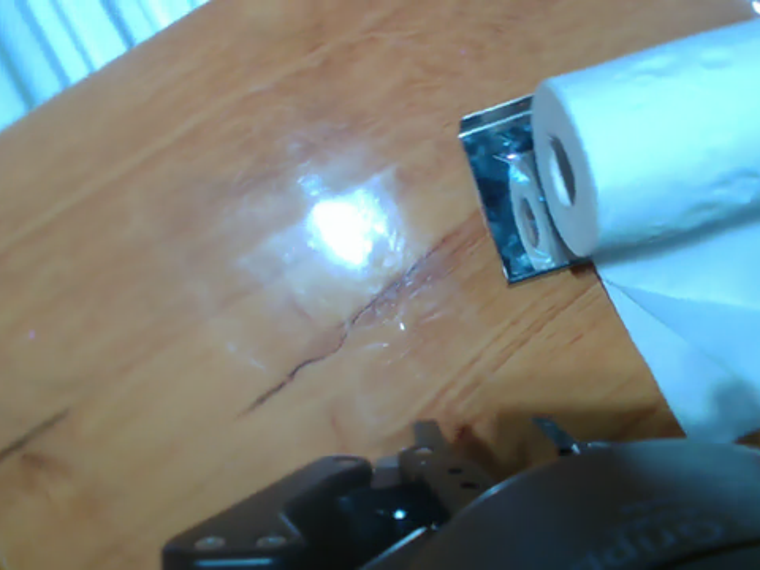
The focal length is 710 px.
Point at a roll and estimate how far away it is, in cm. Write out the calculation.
Position in the image: (683, 129)
Endpoints: (659, 47), (711, 223)
Size in pixels = sqrt((711 - 659)**2 + (223 - 47)**2) = 184 px
True size ~ 8.5 cm
Depth = focal length * true size / size in pixels = 710 * 8.5 / 184 = 32.8 cm
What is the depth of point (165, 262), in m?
0.433
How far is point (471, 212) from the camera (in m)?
0.425
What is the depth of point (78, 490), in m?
0.431
